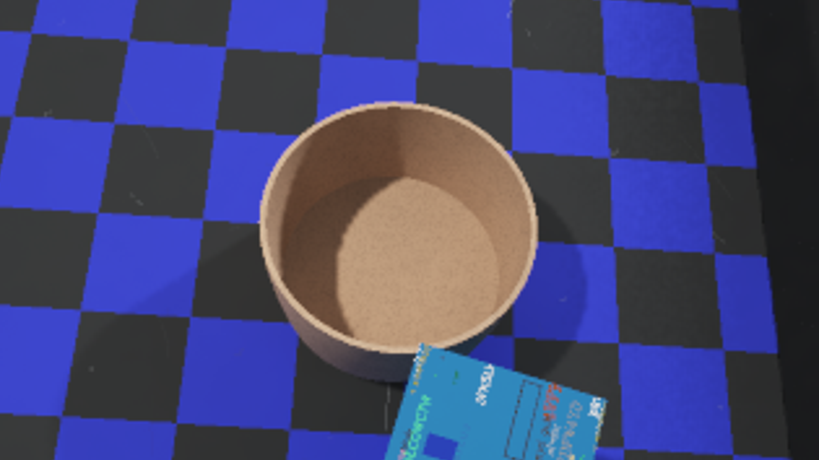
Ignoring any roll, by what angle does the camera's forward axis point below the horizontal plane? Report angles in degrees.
64
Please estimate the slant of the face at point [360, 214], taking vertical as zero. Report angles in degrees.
90
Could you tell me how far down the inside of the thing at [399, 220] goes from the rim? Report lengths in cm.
6.2
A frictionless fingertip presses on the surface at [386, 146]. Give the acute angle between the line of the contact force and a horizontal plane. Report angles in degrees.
5
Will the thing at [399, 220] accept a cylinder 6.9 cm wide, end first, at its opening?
yes
